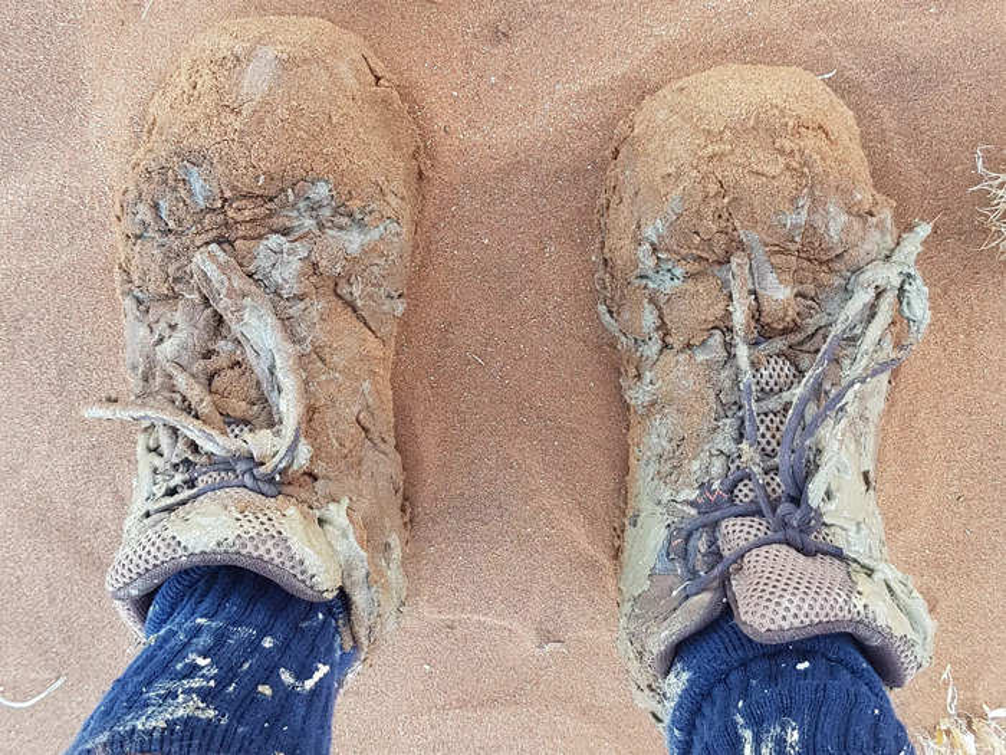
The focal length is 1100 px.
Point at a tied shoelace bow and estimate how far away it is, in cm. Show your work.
Pixel: (798, 424)
Opposite edges: (683, 600), (919, 223)
Size in the image = sqrt((919 - 683)**2 + (600 - 223)**2) = 445 px
Real size ~ 17.1 cm
Distance from the camera = focal length * real size / size in the image = 1100 * 17.1 / 445 = 42.3 cm
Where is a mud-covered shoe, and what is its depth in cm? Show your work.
Pixel: (753, 371)
Opposite edges: (742, 66), (771, 642)
Size in the image = sqrt((771 - 742)**2 + (642 - 66)**2) = 577 px
Real size ~ 22.6 cm
Distance from the camera = focal length * real size / size in the image = 1100 * 22.6 / 577 = 43.1 cm
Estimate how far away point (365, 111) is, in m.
0.46
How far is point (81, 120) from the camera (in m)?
0.48
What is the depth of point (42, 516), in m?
0.51
